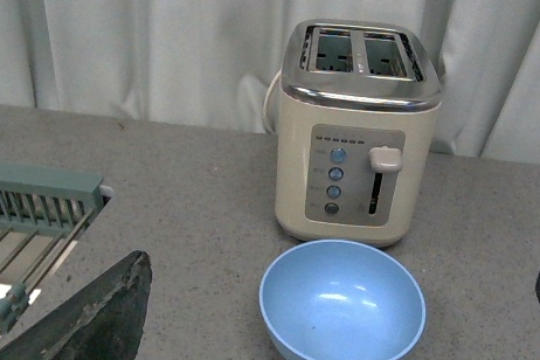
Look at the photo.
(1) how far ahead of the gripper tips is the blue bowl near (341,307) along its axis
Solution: Approximately 0.236 m
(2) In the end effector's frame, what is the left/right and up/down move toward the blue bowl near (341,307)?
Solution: Right 0.032 m / down 0.247 m
